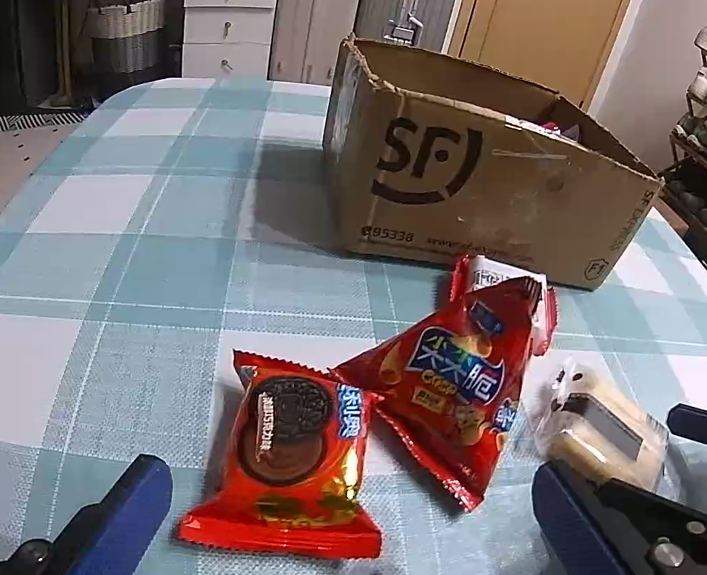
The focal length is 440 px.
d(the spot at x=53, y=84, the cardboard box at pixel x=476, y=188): 2.103 meters
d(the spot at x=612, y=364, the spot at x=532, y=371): 0.069 meters
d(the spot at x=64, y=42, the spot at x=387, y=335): 2.036 meters
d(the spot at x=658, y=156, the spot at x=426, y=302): 2.324 meters
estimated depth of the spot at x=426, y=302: 0.251 meters
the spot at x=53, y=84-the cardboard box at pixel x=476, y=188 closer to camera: The cardboard box at pixel x=476, y=188
